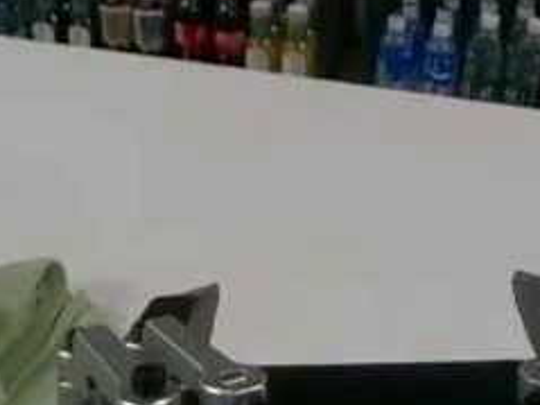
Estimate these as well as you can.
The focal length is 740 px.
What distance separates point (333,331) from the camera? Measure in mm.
380
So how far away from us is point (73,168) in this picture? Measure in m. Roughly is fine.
0.50
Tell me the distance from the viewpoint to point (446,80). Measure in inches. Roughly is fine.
52
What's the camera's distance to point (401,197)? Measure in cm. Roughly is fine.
47
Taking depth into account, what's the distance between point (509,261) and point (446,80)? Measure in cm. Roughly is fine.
94
